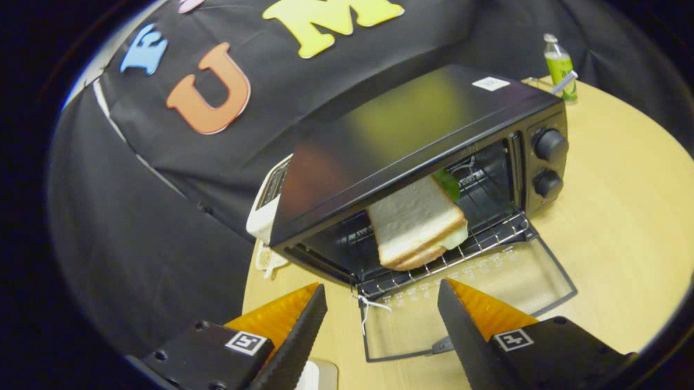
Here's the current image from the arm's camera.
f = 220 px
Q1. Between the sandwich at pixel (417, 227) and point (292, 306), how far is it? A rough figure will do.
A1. 16 cm

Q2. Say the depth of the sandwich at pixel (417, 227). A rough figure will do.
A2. 23 cm

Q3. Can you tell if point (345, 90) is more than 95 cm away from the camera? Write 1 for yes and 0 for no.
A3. 0

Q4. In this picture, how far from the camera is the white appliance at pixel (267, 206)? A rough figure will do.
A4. 33 cm

